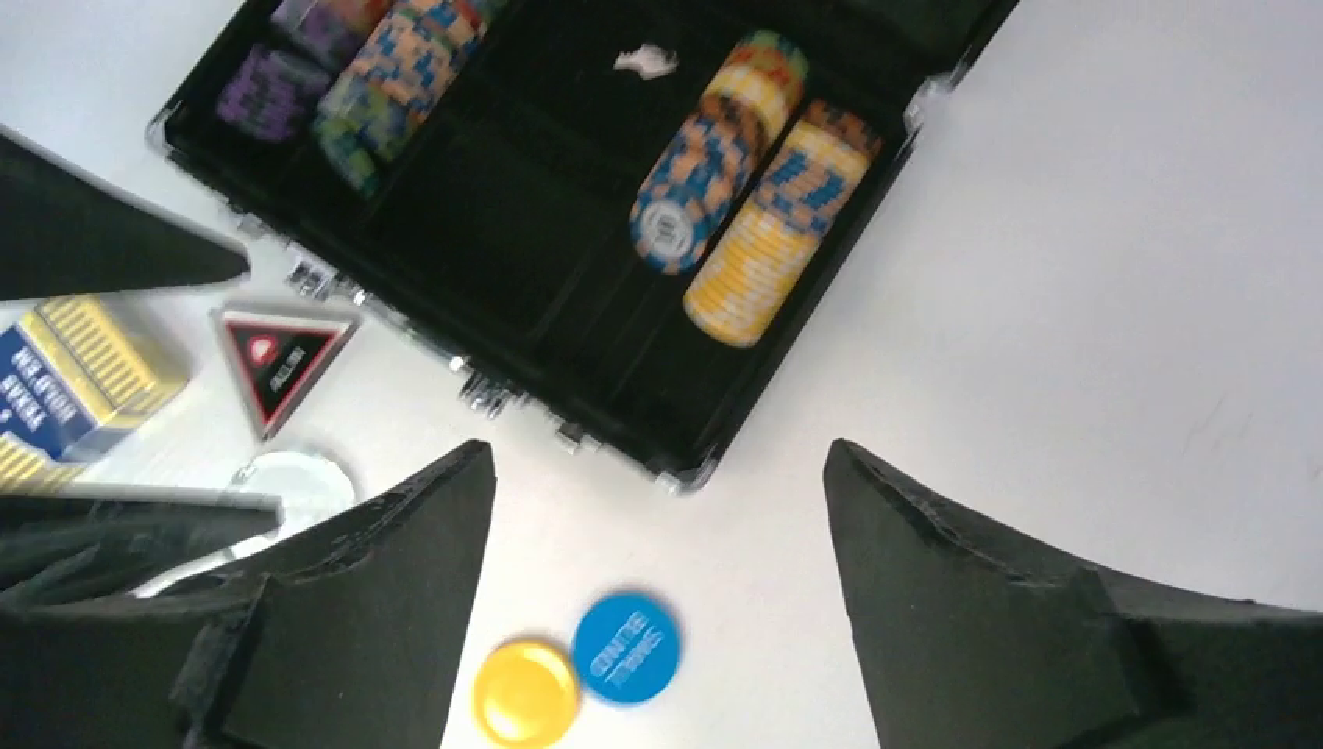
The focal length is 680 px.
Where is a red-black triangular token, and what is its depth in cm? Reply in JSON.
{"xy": [283, 344], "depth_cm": 32.5}
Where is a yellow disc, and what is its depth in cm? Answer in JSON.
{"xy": [526, 685], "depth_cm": 31.1}
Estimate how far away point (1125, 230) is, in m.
0.337
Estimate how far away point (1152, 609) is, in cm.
5.9
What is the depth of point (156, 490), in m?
0.323
